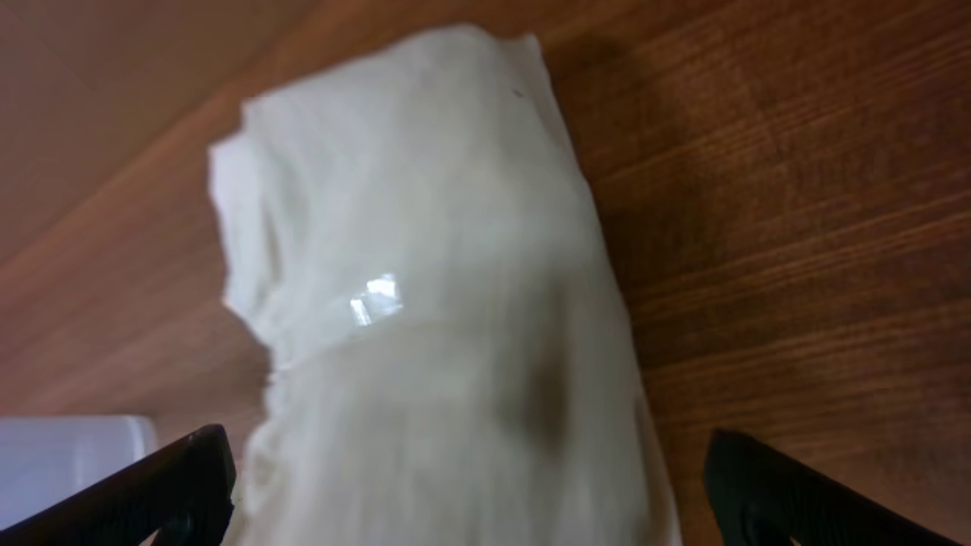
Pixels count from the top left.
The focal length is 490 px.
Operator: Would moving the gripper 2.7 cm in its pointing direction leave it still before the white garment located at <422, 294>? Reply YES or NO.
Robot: YES
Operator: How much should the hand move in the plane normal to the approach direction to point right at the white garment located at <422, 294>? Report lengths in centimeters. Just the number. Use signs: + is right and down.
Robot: (-1.8, -0.4)
